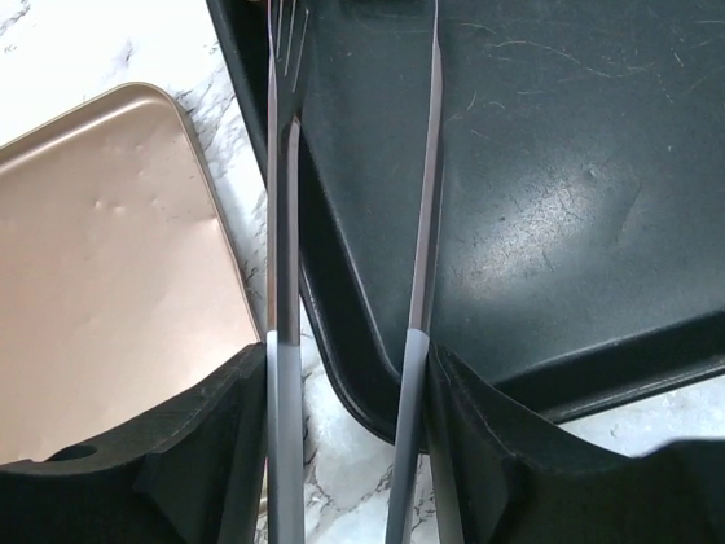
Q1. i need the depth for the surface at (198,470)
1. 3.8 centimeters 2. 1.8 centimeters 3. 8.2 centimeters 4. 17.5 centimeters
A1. 3

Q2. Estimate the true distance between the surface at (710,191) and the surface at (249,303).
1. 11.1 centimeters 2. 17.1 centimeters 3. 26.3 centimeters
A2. 2

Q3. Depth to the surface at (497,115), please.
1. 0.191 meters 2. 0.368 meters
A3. 1

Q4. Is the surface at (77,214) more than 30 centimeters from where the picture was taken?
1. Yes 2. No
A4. 2

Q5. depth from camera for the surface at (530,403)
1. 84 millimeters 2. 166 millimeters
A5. 2

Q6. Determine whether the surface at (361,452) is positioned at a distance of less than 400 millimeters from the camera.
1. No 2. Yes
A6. 2

